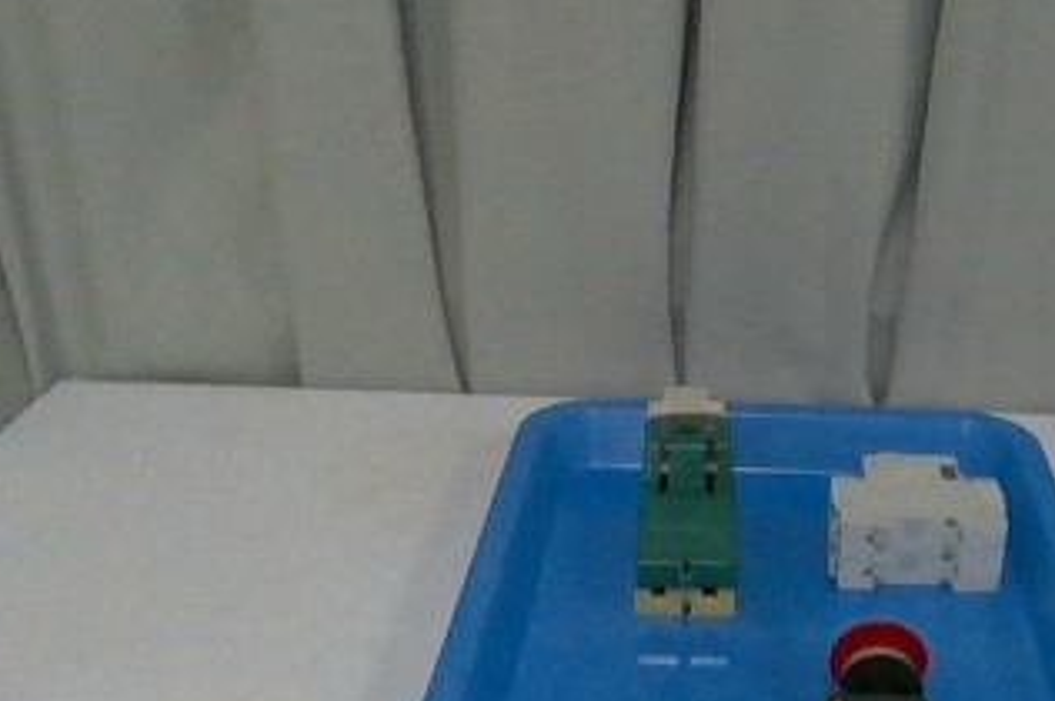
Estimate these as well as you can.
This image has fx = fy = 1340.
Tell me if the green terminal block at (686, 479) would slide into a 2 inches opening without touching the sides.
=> yes
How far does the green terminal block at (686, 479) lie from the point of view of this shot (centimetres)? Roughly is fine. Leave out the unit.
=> 61
